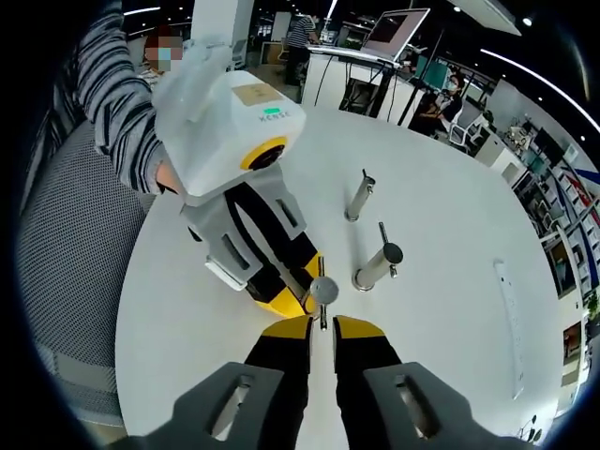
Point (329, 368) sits 14 centimeters from the camera.
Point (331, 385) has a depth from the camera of 14 centimeters.
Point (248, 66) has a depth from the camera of 318 centimeters.
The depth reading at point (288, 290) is 14 centimeters.
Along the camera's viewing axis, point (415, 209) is 28 centimeters out.
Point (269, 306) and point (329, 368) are 8 centimeters apart.
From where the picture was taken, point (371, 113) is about 71 centimeters away.
